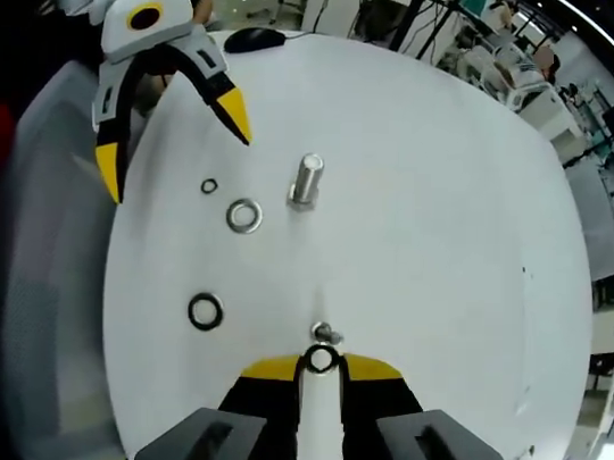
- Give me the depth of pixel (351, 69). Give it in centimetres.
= 34.5
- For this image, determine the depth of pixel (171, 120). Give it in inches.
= 10.3
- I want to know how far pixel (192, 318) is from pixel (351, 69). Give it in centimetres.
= 42.8
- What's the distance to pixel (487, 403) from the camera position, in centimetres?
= 19.9
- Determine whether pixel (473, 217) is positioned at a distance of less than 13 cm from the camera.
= No.
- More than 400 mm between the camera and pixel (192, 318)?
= No.
